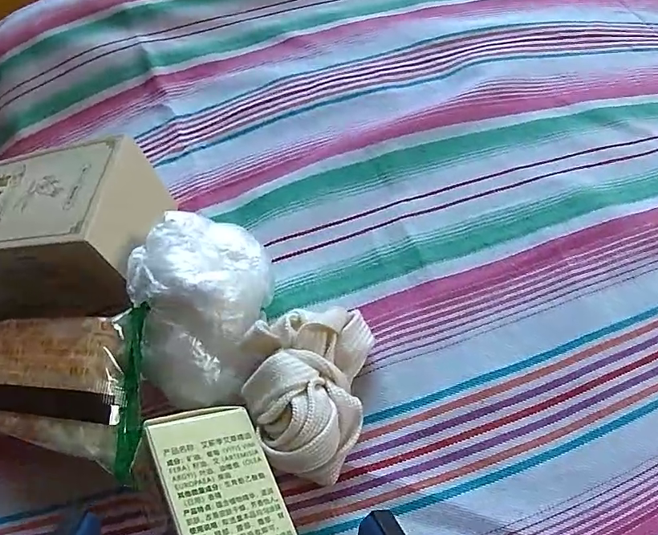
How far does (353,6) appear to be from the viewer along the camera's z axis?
27.1 centimetres

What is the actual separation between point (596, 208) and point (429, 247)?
0.242 ft

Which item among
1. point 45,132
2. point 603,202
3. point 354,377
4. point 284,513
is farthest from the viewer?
point 45,132

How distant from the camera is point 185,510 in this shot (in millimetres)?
94

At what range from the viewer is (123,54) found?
260 mm

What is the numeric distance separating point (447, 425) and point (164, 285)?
9.0cm

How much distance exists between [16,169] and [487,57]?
0.723ft

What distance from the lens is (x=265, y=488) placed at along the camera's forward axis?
0.107 m

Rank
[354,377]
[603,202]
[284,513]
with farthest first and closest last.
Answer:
[603,202] > [354,377] > [284,513]

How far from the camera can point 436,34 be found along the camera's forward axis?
9.67 inches

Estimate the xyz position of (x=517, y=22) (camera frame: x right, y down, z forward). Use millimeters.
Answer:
(115, -148, 250)

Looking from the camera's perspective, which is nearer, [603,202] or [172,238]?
[172,238]

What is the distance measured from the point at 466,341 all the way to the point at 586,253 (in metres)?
0.061

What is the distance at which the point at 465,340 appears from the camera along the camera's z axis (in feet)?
0.498

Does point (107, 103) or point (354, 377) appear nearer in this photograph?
point (354, 377)

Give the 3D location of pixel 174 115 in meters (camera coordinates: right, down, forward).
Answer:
(-0.073, -0.079, 0.232)

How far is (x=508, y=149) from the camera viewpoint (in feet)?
0.637

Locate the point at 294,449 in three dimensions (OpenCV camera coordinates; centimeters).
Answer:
(-0.8, 4.5, 11.7)

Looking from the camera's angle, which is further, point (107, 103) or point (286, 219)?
point (107, 103)

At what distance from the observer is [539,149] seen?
19.3 centimetres

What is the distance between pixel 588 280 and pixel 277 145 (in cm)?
13.4

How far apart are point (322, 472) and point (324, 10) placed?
25.5 centimetres

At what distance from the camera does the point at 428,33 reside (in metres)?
0.247
